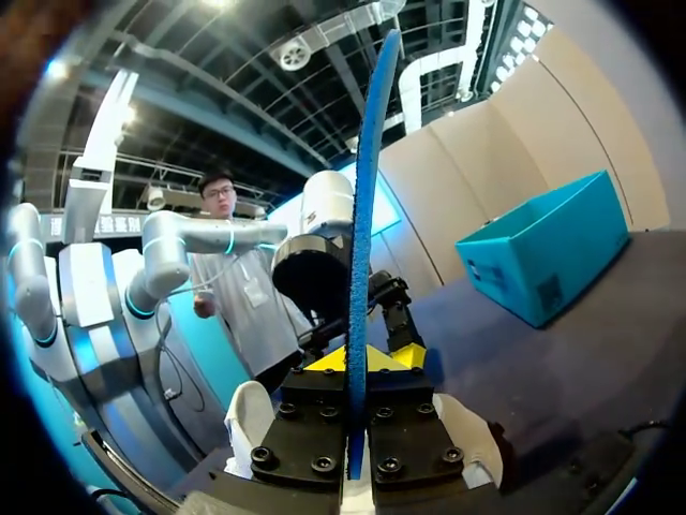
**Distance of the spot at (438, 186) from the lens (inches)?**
The spot at (438, 186) sits about 71.6 in away.

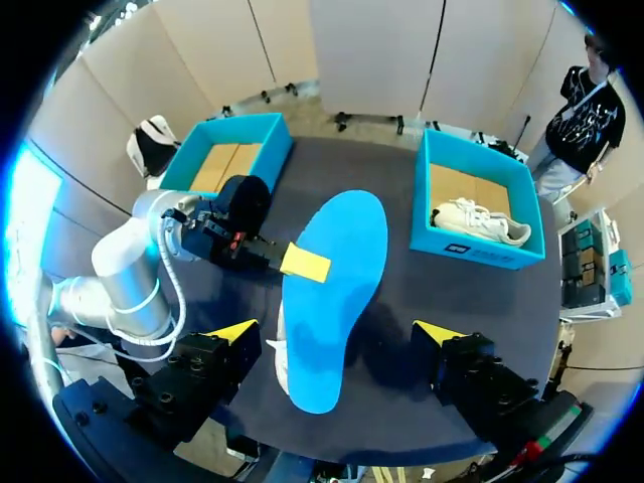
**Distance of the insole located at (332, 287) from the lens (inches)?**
The insole located at (332, 287) sits about 7.3 in away.

